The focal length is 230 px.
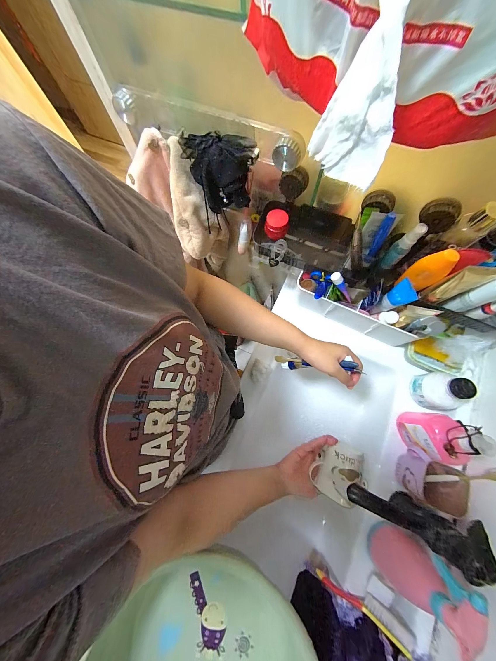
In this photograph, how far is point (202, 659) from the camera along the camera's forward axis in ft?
1.333

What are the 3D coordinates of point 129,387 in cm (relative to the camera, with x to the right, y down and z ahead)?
(-11.0, 5.3, 21.1)

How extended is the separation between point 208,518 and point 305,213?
23.91 inches

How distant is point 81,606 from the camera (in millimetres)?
172

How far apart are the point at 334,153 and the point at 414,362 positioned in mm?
493

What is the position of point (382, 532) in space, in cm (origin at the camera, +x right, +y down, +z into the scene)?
(26.4, 39.7, 44.5)

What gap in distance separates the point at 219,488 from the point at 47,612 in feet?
0.851

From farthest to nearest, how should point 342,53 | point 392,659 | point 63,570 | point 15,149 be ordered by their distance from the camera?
point 392,659, point 342,53, point 63,570, point 15,149

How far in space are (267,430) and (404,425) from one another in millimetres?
340

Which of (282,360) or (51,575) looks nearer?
(51,575)

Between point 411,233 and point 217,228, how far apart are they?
418 millimetres

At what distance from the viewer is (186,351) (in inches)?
10.31

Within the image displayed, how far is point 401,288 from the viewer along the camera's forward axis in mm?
418

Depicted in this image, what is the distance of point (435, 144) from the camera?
247 mm

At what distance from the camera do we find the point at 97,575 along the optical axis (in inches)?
7.33

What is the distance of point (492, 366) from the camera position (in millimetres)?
490

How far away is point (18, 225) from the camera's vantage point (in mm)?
145

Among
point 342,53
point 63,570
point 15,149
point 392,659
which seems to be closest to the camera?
point 15,149

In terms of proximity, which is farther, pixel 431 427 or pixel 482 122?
pixel 431 427

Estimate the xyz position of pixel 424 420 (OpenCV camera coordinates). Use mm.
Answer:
(358, 182, 457)

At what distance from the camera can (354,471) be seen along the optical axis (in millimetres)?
445

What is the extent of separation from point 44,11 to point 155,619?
111.3 centimetres

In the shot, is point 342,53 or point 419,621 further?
point 419,621
